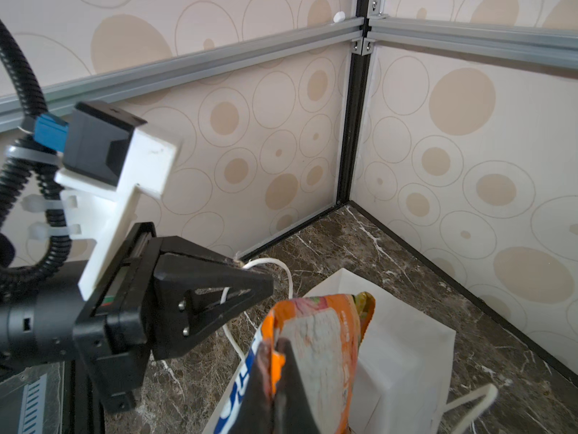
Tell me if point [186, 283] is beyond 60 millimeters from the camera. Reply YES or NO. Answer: YES.
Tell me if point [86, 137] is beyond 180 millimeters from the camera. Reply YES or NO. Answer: NO.
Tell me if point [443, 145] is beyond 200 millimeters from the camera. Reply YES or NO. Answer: YES.
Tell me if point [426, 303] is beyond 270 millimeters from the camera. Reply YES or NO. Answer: YES.
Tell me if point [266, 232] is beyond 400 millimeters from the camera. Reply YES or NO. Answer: YES.
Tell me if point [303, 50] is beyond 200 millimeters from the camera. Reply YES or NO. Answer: YES.
